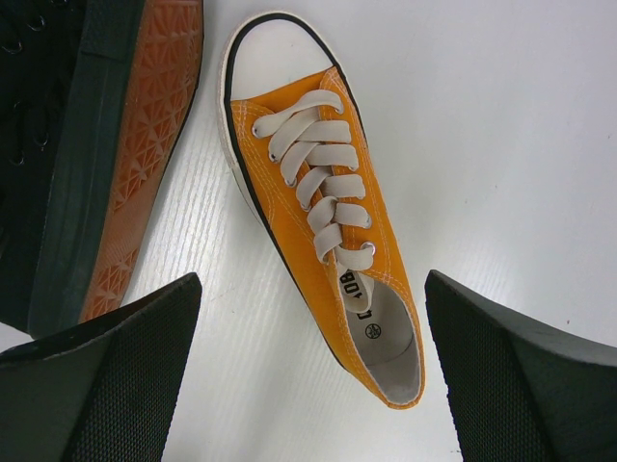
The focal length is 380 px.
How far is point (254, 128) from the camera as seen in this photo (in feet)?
0.71

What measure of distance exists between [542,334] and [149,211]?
0.736 ft

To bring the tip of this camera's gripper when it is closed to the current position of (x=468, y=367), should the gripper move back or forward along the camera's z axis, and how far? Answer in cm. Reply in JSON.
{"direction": "back", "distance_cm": 4.3}

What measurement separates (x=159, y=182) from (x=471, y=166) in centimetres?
22.0

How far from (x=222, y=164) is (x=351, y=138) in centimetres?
9.3

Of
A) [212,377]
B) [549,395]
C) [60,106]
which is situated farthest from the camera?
[212,377]

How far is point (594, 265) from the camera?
30.7 cm

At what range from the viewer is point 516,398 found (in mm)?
81

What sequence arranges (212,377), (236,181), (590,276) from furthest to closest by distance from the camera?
1. (590,276)
2. (212,377)
3. (236,181)

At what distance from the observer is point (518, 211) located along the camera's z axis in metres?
0.29

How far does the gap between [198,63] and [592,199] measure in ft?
1.02

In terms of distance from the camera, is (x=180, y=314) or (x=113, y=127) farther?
(x=113, y=127)

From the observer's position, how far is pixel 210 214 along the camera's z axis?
26.2 centimetres

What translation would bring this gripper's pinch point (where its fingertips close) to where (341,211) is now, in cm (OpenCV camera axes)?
(1.7, -3.0, 5.6)

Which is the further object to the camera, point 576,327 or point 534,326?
point 576,327

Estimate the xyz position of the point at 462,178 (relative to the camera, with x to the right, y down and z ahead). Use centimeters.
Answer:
(11.0, -4.0, 28.0)

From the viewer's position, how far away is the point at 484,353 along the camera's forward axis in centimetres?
9.6

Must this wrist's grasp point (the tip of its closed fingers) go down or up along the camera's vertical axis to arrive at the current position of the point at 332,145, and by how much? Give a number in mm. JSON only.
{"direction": "up", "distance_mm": 66}

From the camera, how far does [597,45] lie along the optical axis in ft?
0.91

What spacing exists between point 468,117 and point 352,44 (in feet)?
0.32

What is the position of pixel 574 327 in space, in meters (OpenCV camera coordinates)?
(0.219, 0.080, 0.315)

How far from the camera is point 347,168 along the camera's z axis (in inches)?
8.32

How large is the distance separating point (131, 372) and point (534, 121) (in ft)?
1.00

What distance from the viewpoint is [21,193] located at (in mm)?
199

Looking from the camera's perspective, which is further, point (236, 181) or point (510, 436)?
point (236, 181)

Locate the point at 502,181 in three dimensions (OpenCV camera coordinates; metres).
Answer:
(0.143, -0.039, 0.284)

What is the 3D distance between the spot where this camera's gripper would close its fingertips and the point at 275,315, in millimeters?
140
